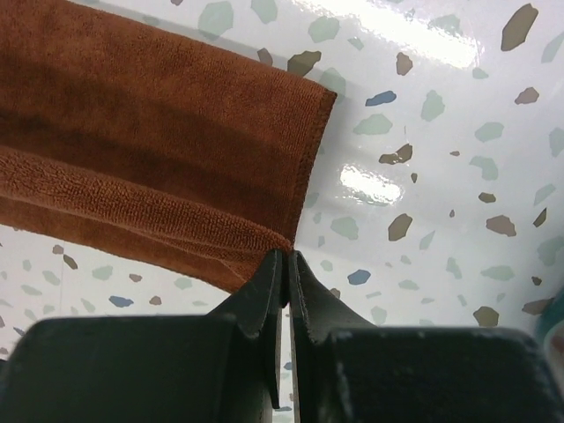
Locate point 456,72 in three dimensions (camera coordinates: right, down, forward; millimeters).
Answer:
(87, -74, 177)

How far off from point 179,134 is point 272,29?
73 millimetres

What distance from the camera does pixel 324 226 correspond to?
225 millimetres

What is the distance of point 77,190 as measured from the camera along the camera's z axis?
155mm

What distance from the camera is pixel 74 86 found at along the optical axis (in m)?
0.186

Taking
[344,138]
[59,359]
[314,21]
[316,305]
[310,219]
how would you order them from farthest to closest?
[310,219] → [344,138] → [314,21] → [316,305] → [59,359]

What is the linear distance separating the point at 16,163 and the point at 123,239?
83 millimetres

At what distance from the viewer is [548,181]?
197 millimetres

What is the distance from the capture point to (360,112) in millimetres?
191

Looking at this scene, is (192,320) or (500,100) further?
(500,100)

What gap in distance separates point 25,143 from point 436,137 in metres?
0.228

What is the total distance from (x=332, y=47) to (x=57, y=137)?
157 millimetres

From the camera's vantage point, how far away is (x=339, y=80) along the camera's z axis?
185mm

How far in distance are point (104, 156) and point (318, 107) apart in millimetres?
120

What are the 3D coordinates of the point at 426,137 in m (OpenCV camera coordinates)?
(0.077, -0.044, 0.193)

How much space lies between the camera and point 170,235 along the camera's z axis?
157mm

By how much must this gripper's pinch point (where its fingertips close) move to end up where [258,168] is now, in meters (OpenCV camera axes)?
(-0.015, -0.044, 0.039)

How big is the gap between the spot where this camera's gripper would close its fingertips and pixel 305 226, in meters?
0.079

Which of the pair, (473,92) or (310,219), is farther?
(310,219)

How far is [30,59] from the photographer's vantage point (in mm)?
184

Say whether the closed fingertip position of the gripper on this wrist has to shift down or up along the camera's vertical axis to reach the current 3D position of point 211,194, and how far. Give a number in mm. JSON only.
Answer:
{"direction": "up", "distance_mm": 30}

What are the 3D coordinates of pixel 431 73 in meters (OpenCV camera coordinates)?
(0.074, -0.074, 0.179)

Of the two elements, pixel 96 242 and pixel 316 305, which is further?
pixel 96 242

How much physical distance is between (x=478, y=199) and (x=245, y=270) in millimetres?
145

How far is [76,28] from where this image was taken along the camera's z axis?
18.0cm

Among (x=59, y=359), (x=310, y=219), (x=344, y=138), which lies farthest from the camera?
(x=310, y=219)

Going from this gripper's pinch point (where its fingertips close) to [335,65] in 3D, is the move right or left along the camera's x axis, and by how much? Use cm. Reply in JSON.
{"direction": "right", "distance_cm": 2.6}
